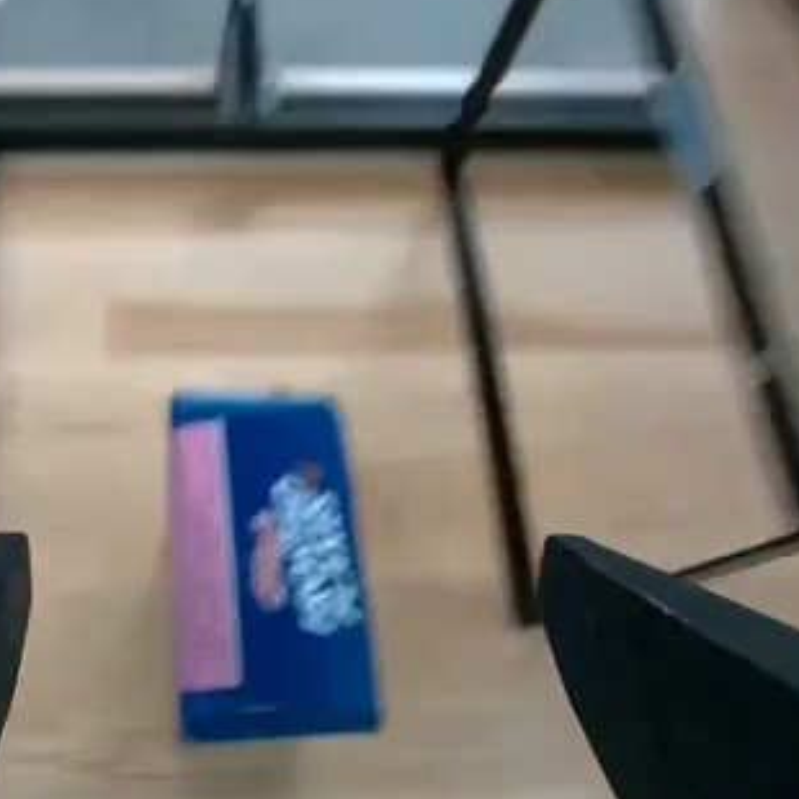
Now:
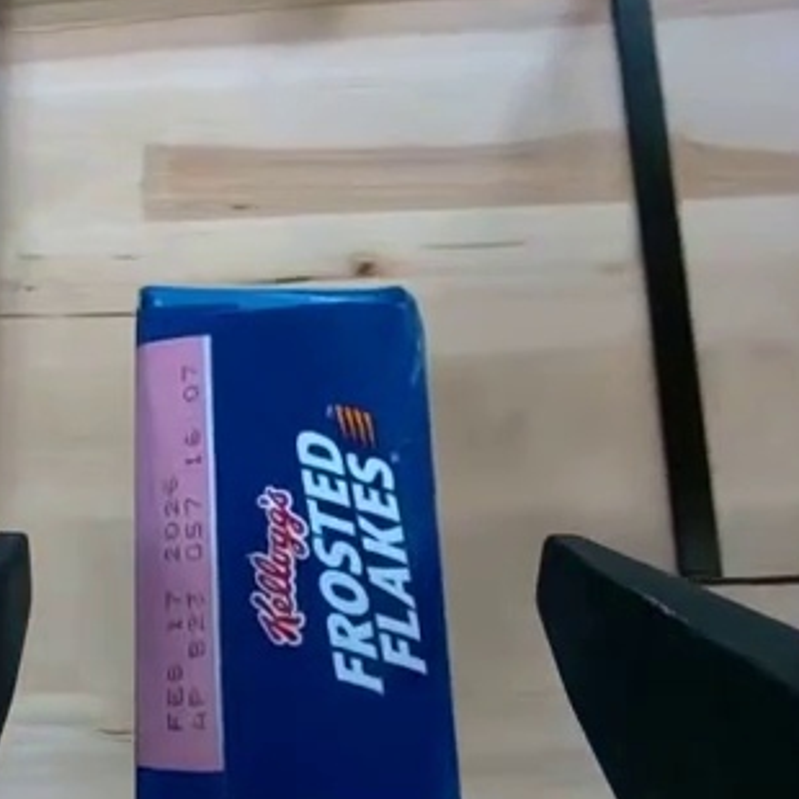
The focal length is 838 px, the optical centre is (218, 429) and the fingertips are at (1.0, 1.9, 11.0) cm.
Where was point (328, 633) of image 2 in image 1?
[296, 601]
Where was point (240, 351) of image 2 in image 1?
[242, 430]
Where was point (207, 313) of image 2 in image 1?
[216, 406]
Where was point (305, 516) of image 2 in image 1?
[284, 528]
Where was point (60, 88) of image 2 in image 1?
[40, 254]
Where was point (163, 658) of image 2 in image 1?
[193, 618]
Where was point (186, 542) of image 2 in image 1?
[209, 547]
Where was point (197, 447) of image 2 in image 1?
[217, 494]
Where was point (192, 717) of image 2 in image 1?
[216, 652]
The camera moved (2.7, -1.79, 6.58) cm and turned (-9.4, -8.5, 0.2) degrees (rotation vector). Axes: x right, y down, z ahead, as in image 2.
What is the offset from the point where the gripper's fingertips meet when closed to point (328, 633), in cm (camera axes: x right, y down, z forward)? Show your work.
Same point in image 1: (296, 601)
Lens distortion: small
With the camera's turn undone = (296, 601) rotated by (9.4, 8.5, -0.2) degrees = (422, 463)
Shift in y = 463 - 633 = -170 px
Pixels from centre = 463 - 429 = 34 px
Depth = (focal length * move down - pixels from centre * move ahead) / shift = (838 * (-1.79) - 34 * 6.58) / (-170) = (-1500.02 - 223.72) / (-170) = -1723.74 / (-170) = 10.1 cm
Right of the camera = (x - centre x) * depth / focal length = (328 - 218) * 10.1 / 838 = 1.3 cm
Down from the camera = (y - centre y) * depth / focal length = (633 - 429) * 10.1 / 838 = 2.5 cm
From the fingertips = (right, down, depth) - fingertips = (1.3, 2.5, 10.1) - (1.0, 1.9, 11.0) = (0.3, 0.6, -0.9) cm
Would closing now pinch that exact spot? yes
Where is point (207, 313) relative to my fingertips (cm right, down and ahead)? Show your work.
Same point in image 1: (216, 406)
Lens distortion: small
With the camera's turn undone = (216, 406) rotated by (9.4, 8.5, -0.2) degrees = (342, 265)
Shift in x = 342 - 207 = 135 px
Pixels from centre = 342 - 218 = 124 px
Depth = (focal length * move right - pixels from centre * move ahead) / shift = (838 * 2.7 - 124 * 6.58) / 135 = (2262.6 - 815.92) / 135 = 1446.68 / 135 = 10.7 cm
Right of the camera = (x - centre x) * depth / focal length = (207 - 218) * 10.7 / 838 = -0.1 cm
Down from the camera = (y - centre y) * depth / focal length = (313 - 429) * 10.7 / 838 = -1.5 cm
From the fingertips = (right, down, depth) - fingertips = (-0.1, -1.5, 10.7) - (1.0, 1.9, 11.0) = (-1.1, -3.4, -0.3) cm
Would closing now pinch that exact spot? no
